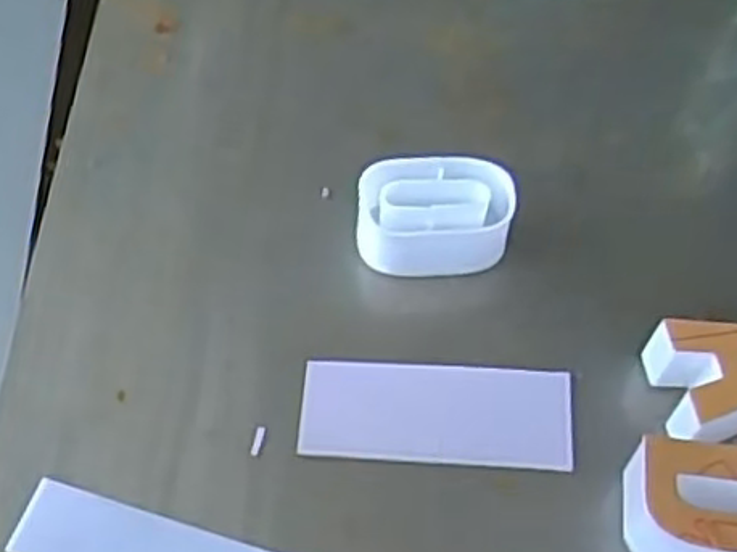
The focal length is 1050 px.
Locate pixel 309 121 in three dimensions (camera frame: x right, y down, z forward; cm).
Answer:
(-3.6, -9.5, 64.7)

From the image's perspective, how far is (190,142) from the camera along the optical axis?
634 mm

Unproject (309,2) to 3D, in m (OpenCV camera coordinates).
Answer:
(-0.040, -0.185, 0.716)

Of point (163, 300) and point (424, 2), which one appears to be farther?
point (424, 2)

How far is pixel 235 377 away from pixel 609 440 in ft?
0.650

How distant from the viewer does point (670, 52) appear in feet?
2.244

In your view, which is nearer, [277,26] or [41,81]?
[277,26]

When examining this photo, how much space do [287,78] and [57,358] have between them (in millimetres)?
231

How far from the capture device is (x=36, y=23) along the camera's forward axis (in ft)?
5.417

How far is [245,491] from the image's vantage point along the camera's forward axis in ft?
1.729

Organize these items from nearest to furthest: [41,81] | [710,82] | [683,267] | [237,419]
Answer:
1. [237,419]
2. [683,267]
3. [710,82]
4. [41,81]

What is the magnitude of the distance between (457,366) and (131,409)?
0.170 meters

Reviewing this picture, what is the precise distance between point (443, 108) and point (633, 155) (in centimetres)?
12.0

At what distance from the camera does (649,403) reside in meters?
0.561

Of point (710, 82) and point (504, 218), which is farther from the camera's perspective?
point (710, 82)

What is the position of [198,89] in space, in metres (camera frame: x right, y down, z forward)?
(-0.105, -0.115, 0.656)

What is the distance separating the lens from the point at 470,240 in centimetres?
57.0

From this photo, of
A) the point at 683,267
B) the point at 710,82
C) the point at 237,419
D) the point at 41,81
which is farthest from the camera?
the point at 41,81

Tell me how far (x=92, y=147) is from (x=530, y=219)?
0.262m

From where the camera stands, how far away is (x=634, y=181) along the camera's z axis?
622 millimetres

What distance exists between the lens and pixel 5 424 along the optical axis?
0.529 metres

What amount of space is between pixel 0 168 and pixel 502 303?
1191 mm

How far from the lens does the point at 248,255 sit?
59.9 cm
